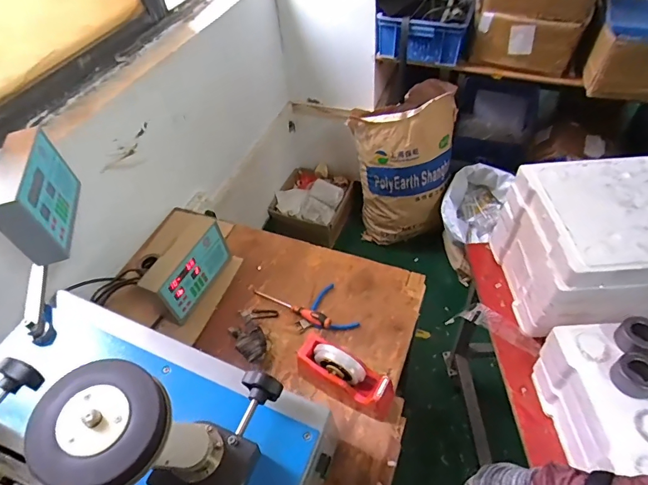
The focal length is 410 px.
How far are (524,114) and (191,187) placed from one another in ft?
5.34

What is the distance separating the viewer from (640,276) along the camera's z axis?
0.71 meters

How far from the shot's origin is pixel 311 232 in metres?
1.82

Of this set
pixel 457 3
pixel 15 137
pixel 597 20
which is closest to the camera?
pixel 15 137

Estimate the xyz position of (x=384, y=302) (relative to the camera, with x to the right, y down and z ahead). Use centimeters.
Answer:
(14.8, 14.6, 100.7)

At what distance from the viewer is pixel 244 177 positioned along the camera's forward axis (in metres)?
1.96

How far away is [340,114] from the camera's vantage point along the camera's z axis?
1.73m

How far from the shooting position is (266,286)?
104.8 centimetres

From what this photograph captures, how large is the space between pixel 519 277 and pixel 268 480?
2.172 ft

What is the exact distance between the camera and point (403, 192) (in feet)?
5.37

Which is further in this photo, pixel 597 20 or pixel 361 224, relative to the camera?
pixel 361 224

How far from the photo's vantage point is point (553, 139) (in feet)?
5.19

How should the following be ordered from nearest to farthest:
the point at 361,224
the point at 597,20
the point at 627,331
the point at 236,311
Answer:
the point at 627,331 < the point at 236,311 < the point at 597,20 < the point at 361,224

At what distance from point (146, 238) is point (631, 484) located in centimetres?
111.4

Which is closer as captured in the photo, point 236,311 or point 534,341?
point 534,341

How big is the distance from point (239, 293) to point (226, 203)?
915mm

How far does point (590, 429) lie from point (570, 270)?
0.26m

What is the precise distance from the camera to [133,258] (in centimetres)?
109.0

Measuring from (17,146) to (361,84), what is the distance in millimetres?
1176

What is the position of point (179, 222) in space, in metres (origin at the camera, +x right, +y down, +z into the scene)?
(-0.411, -0.056, 1.174)

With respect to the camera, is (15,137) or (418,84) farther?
(418,84)

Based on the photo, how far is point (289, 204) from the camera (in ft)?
6.03

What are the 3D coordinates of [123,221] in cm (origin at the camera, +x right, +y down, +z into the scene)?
(-52.0, -5.4, 107.1)
